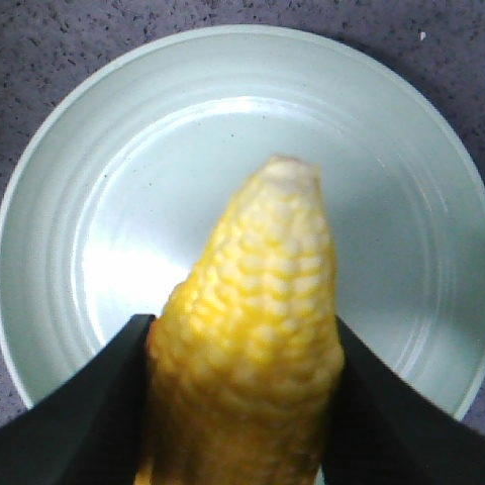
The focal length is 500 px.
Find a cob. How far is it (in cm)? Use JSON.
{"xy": [245, 353], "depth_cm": 8.7}
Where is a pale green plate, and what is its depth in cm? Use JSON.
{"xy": [123, 181], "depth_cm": 21.4}
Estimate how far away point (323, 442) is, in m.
0.10
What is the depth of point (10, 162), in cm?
22.7
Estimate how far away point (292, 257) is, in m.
0.09
